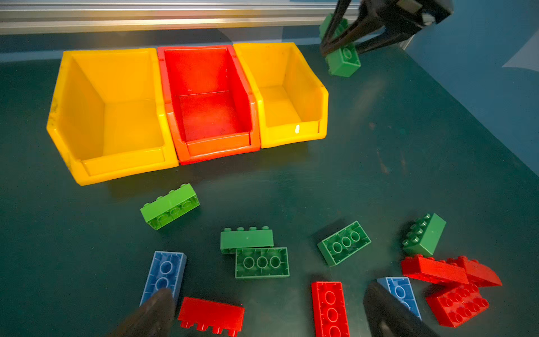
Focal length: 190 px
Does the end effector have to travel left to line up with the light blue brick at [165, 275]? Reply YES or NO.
YES.
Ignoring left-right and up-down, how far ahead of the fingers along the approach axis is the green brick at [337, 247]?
4.8 in.
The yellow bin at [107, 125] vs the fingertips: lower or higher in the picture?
Higher.
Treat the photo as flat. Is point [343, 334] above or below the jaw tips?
Below.
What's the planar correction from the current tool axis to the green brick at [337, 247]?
Right: 3.8 in, then down: 4.1 in.
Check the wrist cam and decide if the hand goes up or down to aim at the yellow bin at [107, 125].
Up.
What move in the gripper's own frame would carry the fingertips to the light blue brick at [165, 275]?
Left: 4.3 in, then down: 3.8 in, then forward: 3.2 in.
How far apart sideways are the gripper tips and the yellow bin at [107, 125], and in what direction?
Left: 10.0 in.
